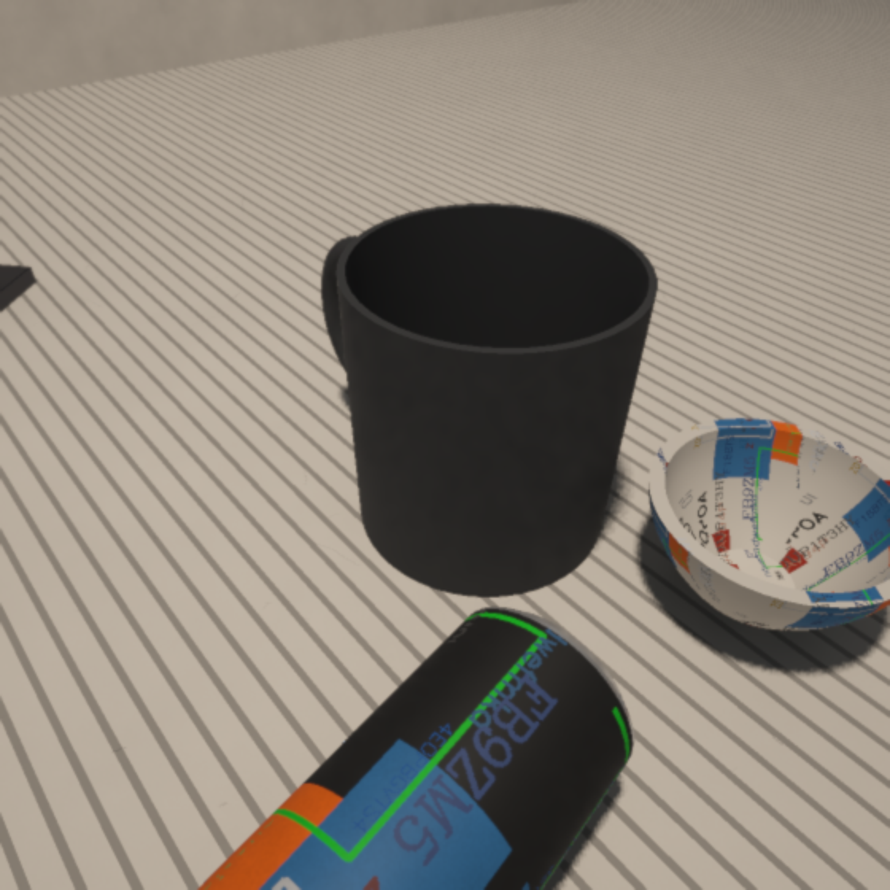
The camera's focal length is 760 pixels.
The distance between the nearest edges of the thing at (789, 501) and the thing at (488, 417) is 11 millimeters.
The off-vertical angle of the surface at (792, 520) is 37 degrees.
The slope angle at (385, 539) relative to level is 89 degrees.
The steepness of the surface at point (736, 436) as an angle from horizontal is 77 degrees.
